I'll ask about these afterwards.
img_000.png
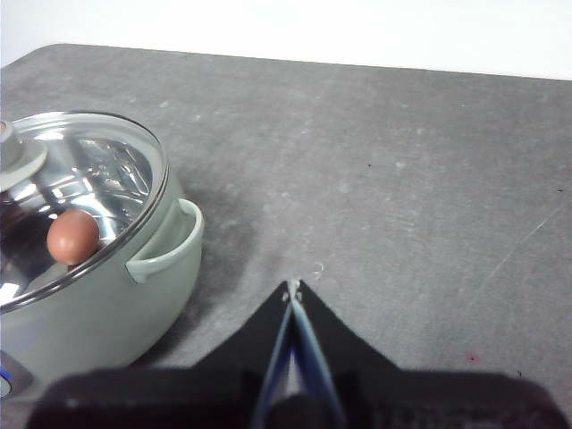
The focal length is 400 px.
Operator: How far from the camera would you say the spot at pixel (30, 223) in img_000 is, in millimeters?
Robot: It's roughly 404 mm from the lens.
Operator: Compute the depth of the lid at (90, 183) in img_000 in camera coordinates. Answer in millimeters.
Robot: Roughly 423 mm from the viewpoint.
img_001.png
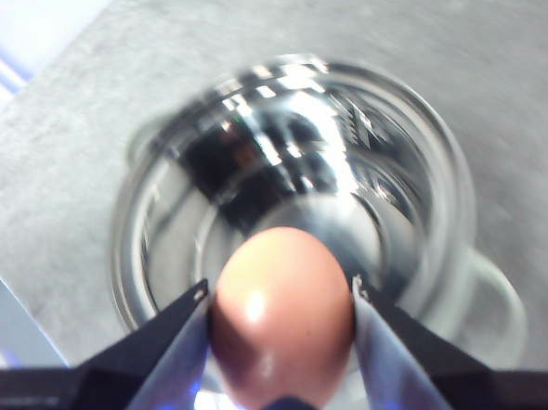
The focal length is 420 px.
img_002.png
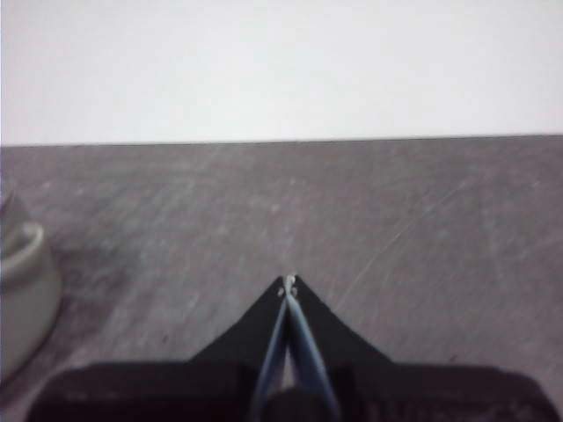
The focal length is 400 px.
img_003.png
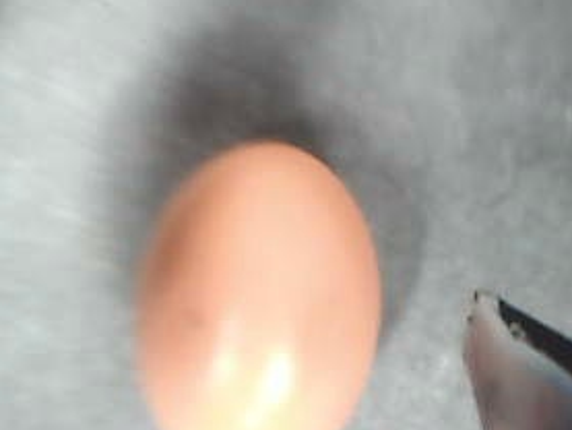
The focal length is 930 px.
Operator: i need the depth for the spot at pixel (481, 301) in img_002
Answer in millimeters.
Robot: The depth is 380 mm.
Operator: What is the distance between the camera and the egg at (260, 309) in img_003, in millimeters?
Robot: Approximately 158 mm.
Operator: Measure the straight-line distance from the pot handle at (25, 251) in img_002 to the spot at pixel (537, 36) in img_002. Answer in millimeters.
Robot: I'd say 776 mm.
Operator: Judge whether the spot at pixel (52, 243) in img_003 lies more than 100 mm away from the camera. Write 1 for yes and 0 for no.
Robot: 1
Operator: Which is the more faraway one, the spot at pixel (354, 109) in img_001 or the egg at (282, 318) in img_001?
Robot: the spot at pixel (354, 109) in img_001
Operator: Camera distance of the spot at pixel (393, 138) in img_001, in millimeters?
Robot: 300 mm.
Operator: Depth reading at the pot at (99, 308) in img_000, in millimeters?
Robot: Roughly 285 mm from the viewpoint.
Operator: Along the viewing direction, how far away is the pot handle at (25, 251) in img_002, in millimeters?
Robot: About 283 mm.
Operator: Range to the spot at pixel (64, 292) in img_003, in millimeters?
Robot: Estimated at 193 mm.
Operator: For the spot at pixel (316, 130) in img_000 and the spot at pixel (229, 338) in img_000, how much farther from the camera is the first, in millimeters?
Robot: Roughly 506 mm farther from the camera.
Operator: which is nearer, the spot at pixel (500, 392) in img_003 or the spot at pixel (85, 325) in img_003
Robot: Should be the spot at pixel (500, 392) in img_003.
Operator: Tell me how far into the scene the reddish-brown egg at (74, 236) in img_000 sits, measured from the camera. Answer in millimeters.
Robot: Close to 362 mm.
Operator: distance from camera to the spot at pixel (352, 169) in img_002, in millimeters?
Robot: 655 mm.
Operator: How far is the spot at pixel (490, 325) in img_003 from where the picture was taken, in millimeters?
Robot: I'd estimate 129 mm.
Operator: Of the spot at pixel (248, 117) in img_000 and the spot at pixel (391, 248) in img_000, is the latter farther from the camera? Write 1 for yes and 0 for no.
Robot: 0
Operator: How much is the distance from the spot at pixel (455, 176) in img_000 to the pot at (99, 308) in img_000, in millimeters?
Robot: About 418 mm.
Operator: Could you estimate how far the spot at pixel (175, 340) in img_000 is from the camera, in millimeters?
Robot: 374 mm or so.
